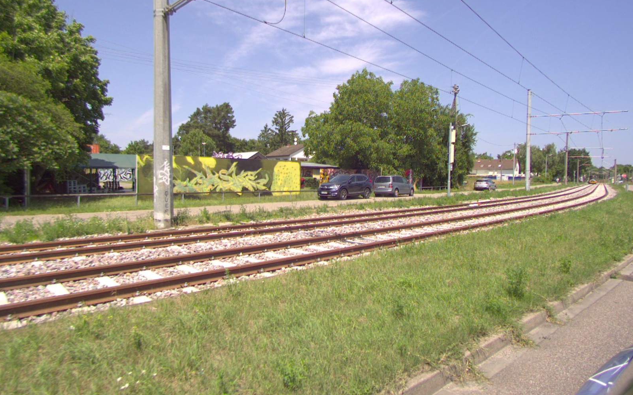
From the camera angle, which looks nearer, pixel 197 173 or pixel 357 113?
pixel 197 173

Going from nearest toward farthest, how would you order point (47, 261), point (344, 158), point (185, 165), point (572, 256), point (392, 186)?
point (47, 261) → point (572, 256) → point (185, 165) → point (392, 186) → point (344, 158)

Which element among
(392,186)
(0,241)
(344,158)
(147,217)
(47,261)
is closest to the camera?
(47,261)

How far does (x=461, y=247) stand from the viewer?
7.00m

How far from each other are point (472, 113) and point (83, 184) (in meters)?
43.4

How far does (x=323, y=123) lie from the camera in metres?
47.6

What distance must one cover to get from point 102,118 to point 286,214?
22767 mm

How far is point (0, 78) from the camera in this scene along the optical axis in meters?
16.1

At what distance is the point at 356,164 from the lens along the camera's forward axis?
49.9 m

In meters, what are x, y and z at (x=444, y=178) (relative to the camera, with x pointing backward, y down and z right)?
(-46.89, -2.20, 14.68)

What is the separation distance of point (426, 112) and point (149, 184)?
28.9 m

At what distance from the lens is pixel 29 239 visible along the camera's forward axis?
8484mm

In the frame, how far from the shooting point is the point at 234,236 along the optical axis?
381 inches

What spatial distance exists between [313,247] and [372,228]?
319 centimetres

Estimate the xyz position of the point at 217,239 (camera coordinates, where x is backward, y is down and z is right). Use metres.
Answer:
(-9.35, 0.97, -2.40)

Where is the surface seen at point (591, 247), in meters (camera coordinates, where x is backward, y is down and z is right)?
(-8.34, 0.94, 5.46)

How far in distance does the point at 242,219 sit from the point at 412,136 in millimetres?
35611

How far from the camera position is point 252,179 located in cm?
3207

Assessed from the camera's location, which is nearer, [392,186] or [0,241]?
[0,241]

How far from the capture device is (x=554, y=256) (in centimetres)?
702

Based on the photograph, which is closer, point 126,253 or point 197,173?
point 126,253

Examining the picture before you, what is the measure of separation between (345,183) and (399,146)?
20.0m

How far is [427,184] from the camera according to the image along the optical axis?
4797cm
